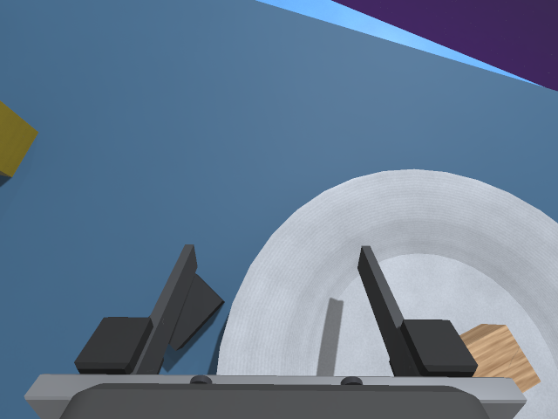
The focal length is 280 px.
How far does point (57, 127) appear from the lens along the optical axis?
6.33 inches

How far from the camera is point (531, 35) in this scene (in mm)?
1627

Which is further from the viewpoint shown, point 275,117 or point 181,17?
point 181,17

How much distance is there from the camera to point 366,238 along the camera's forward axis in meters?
0.141

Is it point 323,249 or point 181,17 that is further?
point 181,17

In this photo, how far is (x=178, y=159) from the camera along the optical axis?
159 mm

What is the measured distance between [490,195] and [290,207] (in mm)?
106

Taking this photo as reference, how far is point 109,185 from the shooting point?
5.95 inches

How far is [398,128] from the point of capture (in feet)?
0.585

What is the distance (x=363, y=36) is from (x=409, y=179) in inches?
4.93

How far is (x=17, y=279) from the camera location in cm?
13.2

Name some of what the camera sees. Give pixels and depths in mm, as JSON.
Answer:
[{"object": "plate", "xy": [426, 265], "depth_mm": 144}, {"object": "block", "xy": [194, 312], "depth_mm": 122}]

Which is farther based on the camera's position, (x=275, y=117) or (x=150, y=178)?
(x=275, y=117)

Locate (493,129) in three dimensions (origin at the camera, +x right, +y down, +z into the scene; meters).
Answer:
(0.142, -0.053, 0.184)

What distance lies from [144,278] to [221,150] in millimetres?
80

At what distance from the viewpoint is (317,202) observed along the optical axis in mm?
139

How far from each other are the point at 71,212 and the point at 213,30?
15.0cm

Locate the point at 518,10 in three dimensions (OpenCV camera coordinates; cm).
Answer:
(145.4, -120.5, 169.7)
